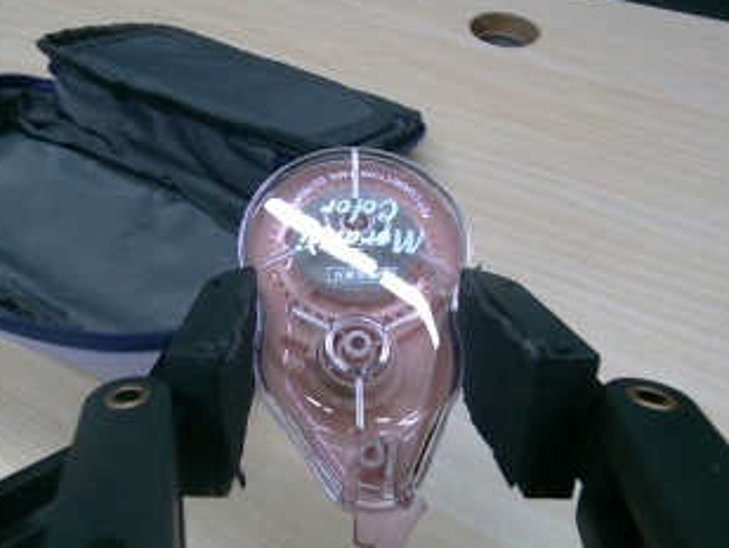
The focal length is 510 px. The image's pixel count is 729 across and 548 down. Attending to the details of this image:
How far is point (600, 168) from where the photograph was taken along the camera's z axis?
29.7 cm

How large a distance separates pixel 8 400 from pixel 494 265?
21.7 cm

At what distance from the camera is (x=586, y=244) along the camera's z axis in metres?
0.262

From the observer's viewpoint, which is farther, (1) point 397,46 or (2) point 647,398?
(1) point 397,46

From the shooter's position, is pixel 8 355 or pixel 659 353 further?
pixel 659 353

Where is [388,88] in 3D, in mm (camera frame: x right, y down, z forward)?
(14, -118, 330)

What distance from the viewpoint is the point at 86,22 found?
35.8 centimetres

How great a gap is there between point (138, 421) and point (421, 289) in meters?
0.054

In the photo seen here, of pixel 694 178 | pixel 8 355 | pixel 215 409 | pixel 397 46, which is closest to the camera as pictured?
pixel 215 409

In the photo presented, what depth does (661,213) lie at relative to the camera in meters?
0.279

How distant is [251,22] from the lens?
14.59 inches

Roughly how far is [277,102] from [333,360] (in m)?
0.201

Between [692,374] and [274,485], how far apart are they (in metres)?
0.174

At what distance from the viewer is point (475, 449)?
0.196 metres

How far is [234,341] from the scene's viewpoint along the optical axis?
0.234 feet

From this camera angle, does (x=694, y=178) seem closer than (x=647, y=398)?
No

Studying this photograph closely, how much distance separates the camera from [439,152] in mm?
296

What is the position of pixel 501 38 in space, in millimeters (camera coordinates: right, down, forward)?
(101, -176, 395)

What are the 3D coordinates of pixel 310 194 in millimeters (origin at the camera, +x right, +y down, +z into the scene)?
(-11, -16, 102)

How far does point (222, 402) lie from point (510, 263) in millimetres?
205

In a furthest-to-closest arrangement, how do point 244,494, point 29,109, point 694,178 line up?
point 694,178
point 29,109
point 244,494

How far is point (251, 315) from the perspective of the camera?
8.4 centimetres

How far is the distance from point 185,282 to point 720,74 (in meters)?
0.371
